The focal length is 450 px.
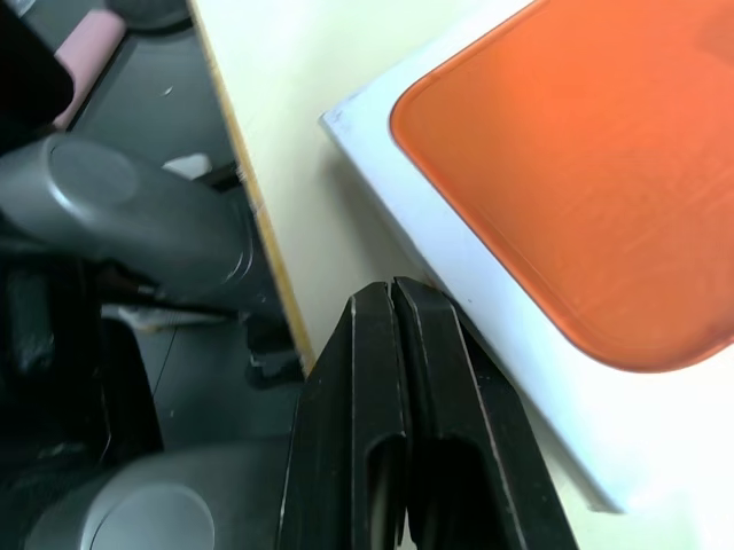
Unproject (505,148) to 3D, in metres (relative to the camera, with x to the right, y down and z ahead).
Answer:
(0.031, -0.027, 0.096)

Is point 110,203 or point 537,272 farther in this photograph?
point 110,203

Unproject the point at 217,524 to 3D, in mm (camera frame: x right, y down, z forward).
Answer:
(-70, 122, 218)

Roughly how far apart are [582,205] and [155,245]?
334 mm

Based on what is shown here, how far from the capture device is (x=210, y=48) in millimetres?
166

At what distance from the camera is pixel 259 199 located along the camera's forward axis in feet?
0.431

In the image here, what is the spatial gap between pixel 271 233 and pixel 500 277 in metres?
0.069

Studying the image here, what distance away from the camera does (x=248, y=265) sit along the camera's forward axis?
0.413m

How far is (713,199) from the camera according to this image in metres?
0.082

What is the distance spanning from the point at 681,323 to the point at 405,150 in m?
0.061

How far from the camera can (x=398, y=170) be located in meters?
0.096

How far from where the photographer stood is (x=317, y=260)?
11.9cm

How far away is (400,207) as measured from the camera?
92 mm

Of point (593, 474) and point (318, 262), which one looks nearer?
point (593, 474)

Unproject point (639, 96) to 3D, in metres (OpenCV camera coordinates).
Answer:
(0.058, -0.037, 0.094)

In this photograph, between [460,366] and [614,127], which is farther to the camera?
[614,127]

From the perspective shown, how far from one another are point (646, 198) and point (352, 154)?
60 mm

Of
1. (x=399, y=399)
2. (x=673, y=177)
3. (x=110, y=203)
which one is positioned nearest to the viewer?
(x=399, y=399)

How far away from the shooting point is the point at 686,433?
0.067 metres

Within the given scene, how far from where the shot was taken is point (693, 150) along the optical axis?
88mm

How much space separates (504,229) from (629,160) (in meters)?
0.031

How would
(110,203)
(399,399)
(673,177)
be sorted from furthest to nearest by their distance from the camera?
1. (110,203)
2. (673,177)
3. (399,399)

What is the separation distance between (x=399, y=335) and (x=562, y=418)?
2.9cm
